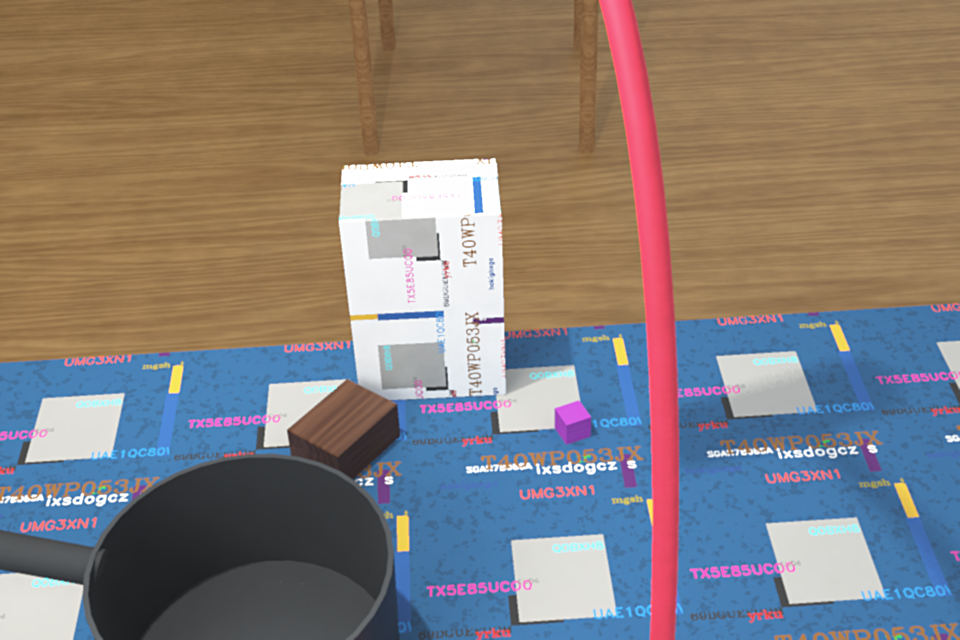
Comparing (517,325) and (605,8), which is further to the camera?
(517,325)

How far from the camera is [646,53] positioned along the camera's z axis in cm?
263.9

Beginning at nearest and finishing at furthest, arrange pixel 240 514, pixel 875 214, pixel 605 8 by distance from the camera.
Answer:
pixel 605 8
pixel 240 514
pixel 875 214

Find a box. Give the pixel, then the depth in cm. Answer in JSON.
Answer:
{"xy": [425, 277], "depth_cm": 91.2}

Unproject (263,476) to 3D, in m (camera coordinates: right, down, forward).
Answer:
(-0.131, 0.095, 0.818)

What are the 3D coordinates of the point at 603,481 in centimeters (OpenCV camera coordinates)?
(8.3, 10.9, 91.4)

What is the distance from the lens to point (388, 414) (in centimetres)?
92.8

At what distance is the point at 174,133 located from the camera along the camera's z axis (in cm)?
246.2

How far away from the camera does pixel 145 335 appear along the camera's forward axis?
2021 millimetres

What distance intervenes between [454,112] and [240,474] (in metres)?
1.743

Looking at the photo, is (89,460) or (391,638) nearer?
(391,638)

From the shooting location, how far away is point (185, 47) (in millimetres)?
2715

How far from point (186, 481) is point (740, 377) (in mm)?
413

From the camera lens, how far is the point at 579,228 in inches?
86.51

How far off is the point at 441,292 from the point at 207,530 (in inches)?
8.77

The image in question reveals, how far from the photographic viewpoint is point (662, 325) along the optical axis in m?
0.557

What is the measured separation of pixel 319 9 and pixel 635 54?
7.876 ft

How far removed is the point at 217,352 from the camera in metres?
1.030
